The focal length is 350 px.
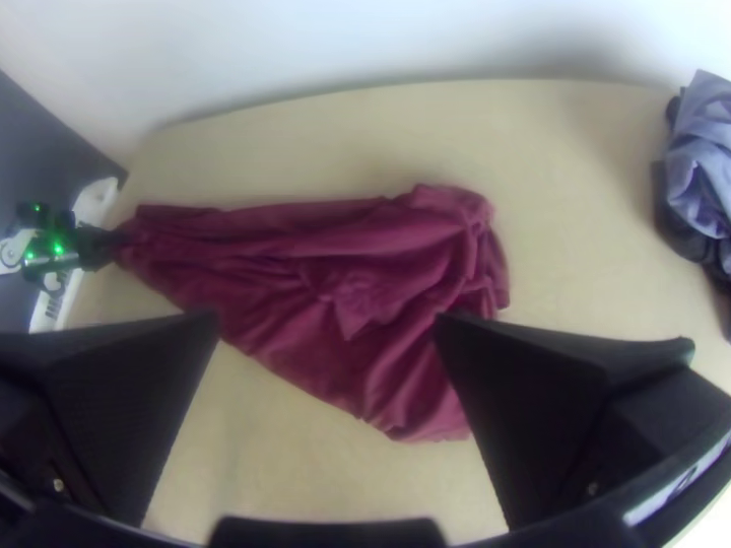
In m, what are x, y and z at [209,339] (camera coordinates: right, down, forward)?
(-0.048, 0.021, 0.099)

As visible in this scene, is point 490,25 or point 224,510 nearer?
point 224,510

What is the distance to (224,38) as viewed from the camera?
0.518m

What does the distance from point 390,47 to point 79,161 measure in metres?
1.581

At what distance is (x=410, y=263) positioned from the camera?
0.308 m

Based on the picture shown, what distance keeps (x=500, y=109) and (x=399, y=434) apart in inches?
14.48

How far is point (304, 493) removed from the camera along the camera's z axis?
11.47 inches

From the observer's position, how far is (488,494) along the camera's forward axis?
238 mm

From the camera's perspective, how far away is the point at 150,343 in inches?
2.60

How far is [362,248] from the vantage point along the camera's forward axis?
320mm

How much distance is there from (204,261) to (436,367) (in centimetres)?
33.8

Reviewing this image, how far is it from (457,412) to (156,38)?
0.854 m

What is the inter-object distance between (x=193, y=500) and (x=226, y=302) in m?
0.263

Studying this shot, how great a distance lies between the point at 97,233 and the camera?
471 mm

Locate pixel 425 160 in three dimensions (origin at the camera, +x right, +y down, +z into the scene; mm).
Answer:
(71, -127, 379)

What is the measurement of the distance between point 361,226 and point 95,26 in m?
0.845

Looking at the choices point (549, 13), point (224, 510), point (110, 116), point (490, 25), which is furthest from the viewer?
point (110, 116)

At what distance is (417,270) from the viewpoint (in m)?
0.303

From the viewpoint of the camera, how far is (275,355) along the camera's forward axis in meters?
0.337

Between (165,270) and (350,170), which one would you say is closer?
(350,170)

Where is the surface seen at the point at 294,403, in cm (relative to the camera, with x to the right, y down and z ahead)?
(-6.8, 13.2, 33.1)

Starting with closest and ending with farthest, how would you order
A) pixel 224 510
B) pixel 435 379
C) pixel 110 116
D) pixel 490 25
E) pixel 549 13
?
pixel 435 379 → pixel 224 510 → pixel 549 13 → pixel 490 25 → pixel 110 116

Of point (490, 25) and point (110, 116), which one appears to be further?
point (110, 116)
